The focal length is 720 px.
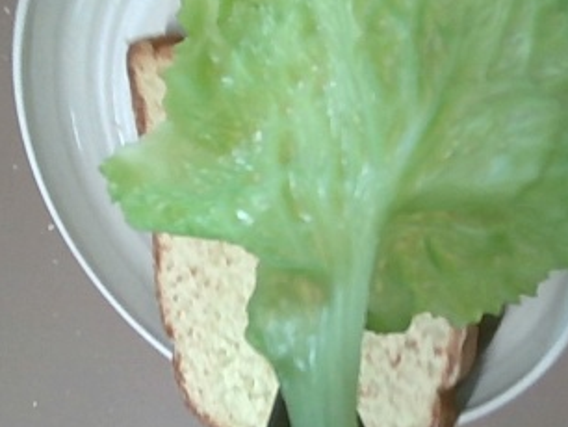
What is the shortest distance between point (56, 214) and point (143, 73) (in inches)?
3.22

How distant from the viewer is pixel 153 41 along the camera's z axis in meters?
0.23

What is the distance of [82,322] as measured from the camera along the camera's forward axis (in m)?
0.35

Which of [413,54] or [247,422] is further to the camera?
[247,422]

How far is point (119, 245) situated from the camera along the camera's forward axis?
286 millimetres

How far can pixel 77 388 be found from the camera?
1.247 feet

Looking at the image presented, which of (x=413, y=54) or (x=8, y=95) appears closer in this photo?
(x=413, y=54)

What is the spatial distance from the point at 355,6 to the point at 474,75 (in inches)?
0.95

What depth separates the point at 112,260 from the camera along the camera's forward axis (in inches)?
11.35

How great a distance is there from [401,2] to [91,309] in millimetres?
262

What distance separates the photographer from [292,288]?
0.14 metres

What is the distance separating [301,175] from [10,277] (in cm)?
26.8

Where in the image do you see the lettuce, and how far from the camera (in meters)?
(422, 108), 0.124 meters

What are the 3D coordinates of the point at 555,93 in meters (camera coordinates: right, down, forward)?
(0.050, -0.022, 0.125)

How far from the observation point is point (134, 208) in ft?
0.48

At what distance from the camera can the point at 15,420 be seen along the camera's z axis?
0.42 meters

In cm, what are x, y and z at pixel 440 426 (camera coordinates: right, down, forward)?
(4.8, 6.4, 21.7)

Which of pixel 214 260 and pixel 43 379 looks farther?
pixel 43 379
